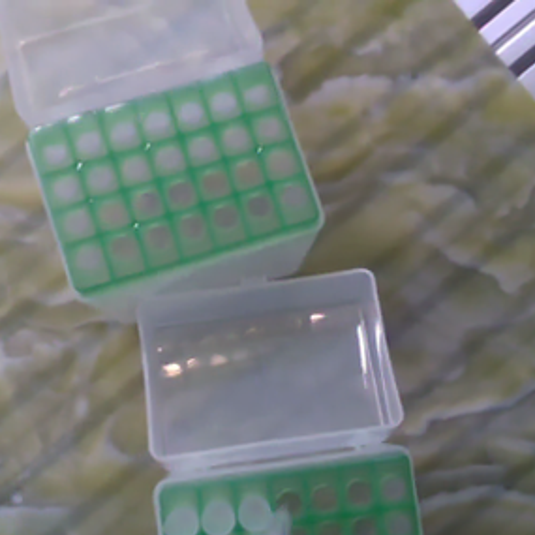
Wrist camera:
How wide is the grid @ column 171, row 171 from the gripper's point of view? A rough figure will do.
8cm
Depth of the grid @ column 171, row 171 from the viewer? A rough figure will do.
40cm
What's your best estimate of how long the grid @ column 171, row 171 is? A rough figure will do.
12cm
